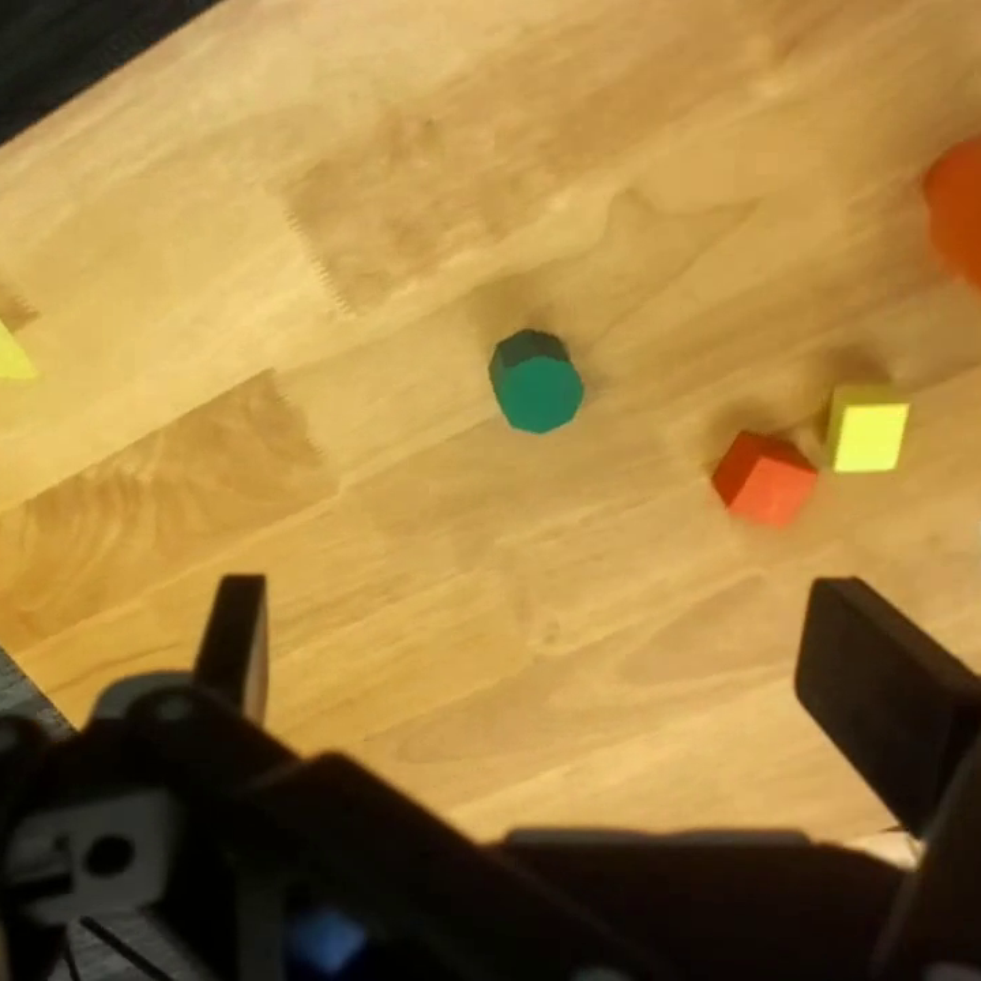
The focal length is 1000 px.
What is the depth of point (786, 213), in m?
0.451
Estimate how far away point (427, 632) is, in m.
0.565
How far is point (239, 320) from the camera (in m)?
0.483
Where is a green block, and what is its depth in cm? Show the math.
Pixel: (538, 393)
Edge pixels: (513, 334), (557, 428)
Apparent span = √((557 - 513)² + (428 - 334)²) = 104 px
Real span ≈ 5.0 cm
Depth = focal length · real span / apparent span = 1000 · 5.0 / 104 = 48.1 cm
